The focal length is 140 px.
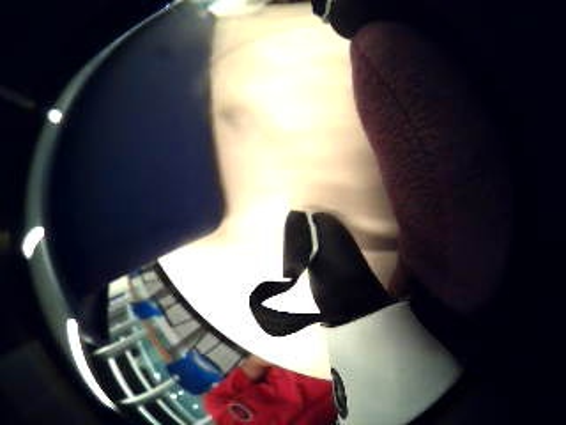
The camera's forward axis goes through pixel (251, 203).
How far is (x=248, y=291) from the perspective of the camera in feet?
0.37
